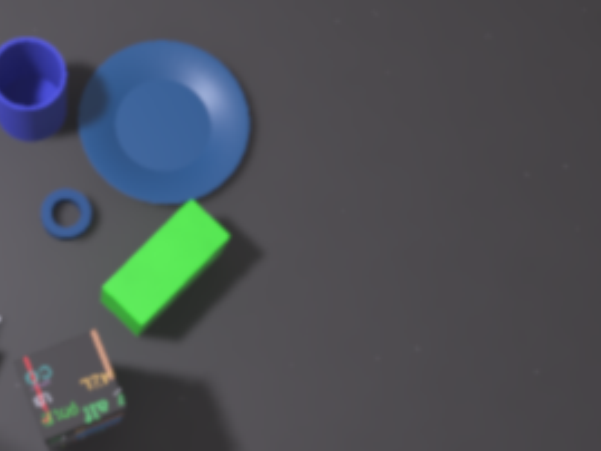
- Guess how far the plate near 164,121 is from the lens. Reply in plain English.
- Looks like 120 centimetres.
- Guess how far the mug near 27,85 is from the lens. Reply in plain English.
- Looks like 118 centimetres.
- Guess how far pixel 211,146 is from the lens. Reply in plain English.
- Looks like 121 centimetres.
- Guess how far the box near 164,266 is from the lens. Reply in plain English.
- Looks like 109 centimetres.
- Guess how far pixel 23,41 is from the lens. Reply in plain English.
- Looks like 110 centimetres.
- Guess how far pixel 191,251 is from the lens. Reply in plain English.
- Looks like 110 centimetres.
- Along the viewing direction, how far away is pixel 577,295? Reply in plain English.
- Depth: 125 centimetres.
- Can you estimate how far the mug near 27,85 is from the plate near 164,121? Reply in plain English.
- That's roughly 15 centimetres.
